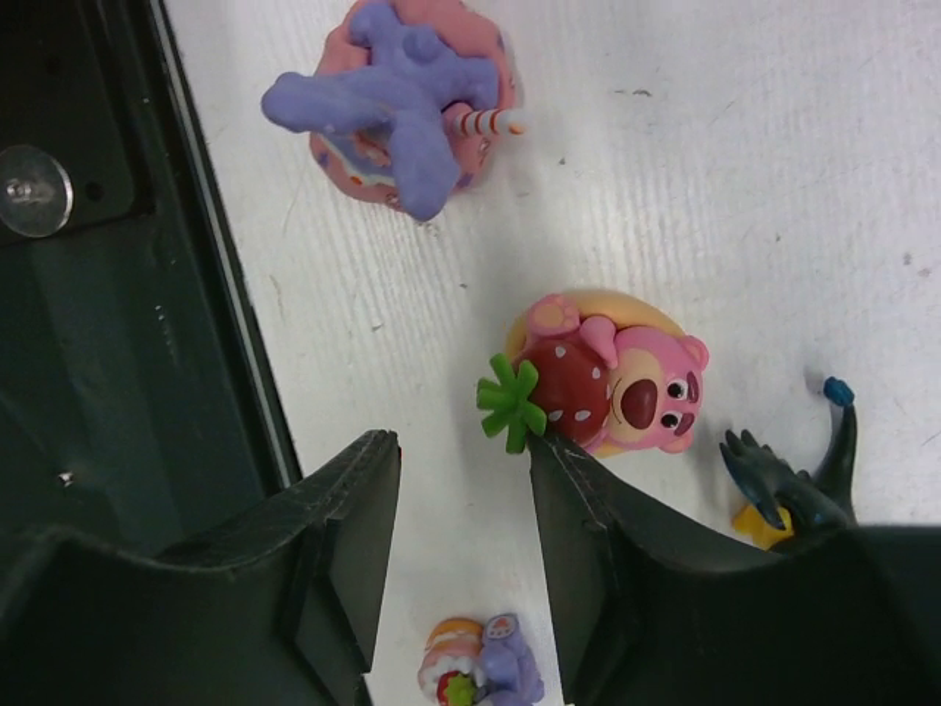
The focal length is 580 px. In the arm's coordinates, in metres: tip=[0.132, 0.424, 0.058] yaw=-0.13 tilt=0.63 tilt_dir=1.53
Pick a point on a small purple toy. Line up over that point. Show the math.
Small purple toy: pixel (478, 664)
Where the gripper would land: (468, 368)
Offset right in the picture: about 0.006 m
Offset up in the picture: about -0.098 m
Picture right, in the arm's axes = (cos(yaw), sin(yaw)) = (cos(-0.13), sin(-0.13)) = (0.992, -0.130)
Picture up, in the arm's axes = (-sin(yaw), cos(yaw)) = (0.130, 0.992)
Move = offset right * picture right + offset up * picture up = 0.006 * (0.992, -0.130) + (-0.098) * (0.130, 0.992) = (-0.007, -0.098) m
Target = tip + move = (0.132, 0.424) + (-0.007, -0.098) = (0.125, 0.326) m
Length of the move = sqrt((-0.007)^2 + (-0.098)^2) = 0.098 m
Lined up already (within 0.02 m)? 0.098 >= 0.02, so no
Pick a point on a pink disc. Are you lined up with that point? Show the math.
Pink disc: pixel (482, 47)
Where the gripper would land: (468, 368)
Offset right in the picture: about 0.004 m
Offset up in the picture: about 0.098 m
Picture right, in the arm's axes = (cos(yaw), sin(yaw)) = (cos(-0.13), sin(-0.13)) = (0.992, -0.130)
Picture up, in the arm's axes = (-sin(yaw), cos(yaw)) = (0.130, 0.992)
Move = offset right * picture right + offset up * picture up = 0.004 * (0.992, -0.130) + 0.098 * (0.130, 0.992) = (0.017, 0.097) m
Target = tip + move = (0.132, 0.424) + (0.017, 0.097) = (0.149, 0.521) m
Length of the move = sqrt(0.017^2 + 0.097^2) = 0.098 m
Lined up (within 0.02 m)? 0.098 >= 0.02, so no
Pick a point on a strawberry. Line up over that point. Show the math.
Strawberry: pixel (571, 386)
Where the gripper would land: (468, 368)
Offset right in the picture: about 0.030 m
Offset up in the picture: about 0.008 m, after correcting for the viewing angle (in raw pixels, the point is below the landing spot)
Picture right, in the arm's axes = (cos(yaw), sin(yaw)) = (cos(-0.13), sin(-0.13)) = (0.992, -0.130)
Picture up, in the arm's axes = (-sin(yaw), cos(yaw)) = (0.130, 0.992)
Move = offset right * picture right + offset up * picture up = 0.030 * (0.992, -0.130) + 0.008 * (0.130, 0.992) = (0.031, 0.004) m
Target = tip + move = (0.132, 0.424) + (0.031, 0.004) = (0.163, 0.428) m
Length of the move = sqrt(0.031^2 + 0.004^2) = 0.031 m
Lined up already (within 0.02 m)? 0.031 >= 0.02, so no
